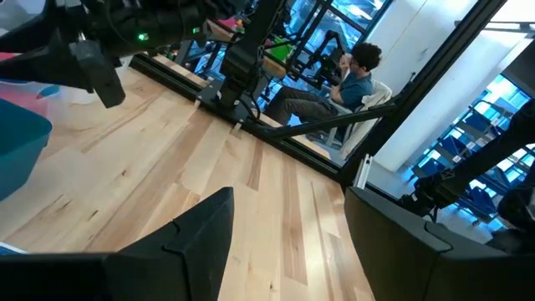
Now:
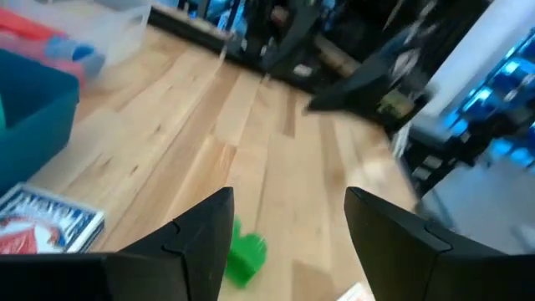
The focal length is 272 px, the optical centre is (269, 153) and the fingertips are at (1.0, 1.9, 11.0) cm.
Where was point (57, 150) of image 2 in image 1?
[12, 190]
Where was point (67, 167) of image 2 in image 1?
[21, 209]
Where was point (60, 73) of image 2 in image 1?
[33, 116]
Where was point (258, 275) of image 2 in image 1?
out of view
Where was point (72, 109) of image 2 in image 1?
[39, 149]
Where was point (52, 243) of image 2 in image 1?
out of view
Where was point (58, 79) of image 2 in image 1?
[33, 123]
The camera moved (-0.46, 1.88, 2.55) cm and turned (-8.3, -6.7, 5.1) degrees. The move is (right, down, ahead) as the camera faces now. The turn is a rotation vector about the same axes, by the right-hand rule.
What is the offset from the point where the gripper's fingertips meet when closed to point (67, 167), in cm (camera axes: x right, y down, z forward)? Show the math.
Same point in image 1: (21, 209)
Lens distortion: small
Corrected for the turn = (21, 209) rotated by (8.3, 6.7, -5.1) degrees = (82, 184)
Disparity in y = 184 − 167 = 17 px
Pixels from centre = 184 − 153 = 31 px
Depth = (focal length × move down − pixels from centre × move ahead) / disparity = (272 × 1.88 − 31 × 2.55) / 17 = (511.36 − 79.05) / 17 = 432.31 / 17 = 25.4 cm
Right of the camera ≈ -19.1 cm
Down from the camera ≈ 1.4 cm
From the fingertips = (right, down, depth) − fingertips = (-19.1, 1.4, 25.4) − (1.0, 1.9, 11.0) = (-20.1, -0.5, 14.4) cm
Is that point where the fingertips would close? no
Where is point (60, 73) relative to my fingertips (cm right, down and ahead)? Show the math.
Same point in image 1: (33, 116)
Lens distortion: small
Corrected for the turn = (33, 116) rotated by (8.3, 6.7, -5.1) degrees = (75, 99)
Disparity in y = 99 − 73 = 26 px
Pixels from centre = 99 − 153 = -54 px
Depth = (focal length × move down − pixels from centre × move ahead) / disparity = (272 × 1.88 − (-54) × 2.55) / 26 = (511.36 − (-137.7)) / 26 = 649.06 / 26 = 25.0 cm
Right of the camera ≈ -19.5 cm
Down from the camera ≈ -7.4 cm
From the fingertips = (right, down, depth) − fingertips = (-19.5, -7.4, 25.0) − (1.0, 1.9, 11.0) = (-20.5, -9.3, 14.0) cm
Is that point where the fingertips would close? no
